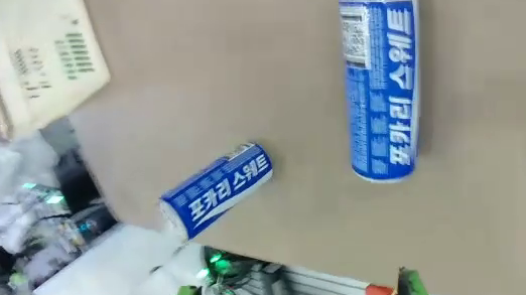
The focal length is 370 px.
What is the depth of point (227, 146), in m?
0.444
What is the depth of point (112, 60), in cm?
52.5
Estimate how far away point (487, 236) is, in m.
0.285
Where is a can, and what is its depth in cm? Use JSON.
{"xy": [379, 17], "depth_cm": 20.3}
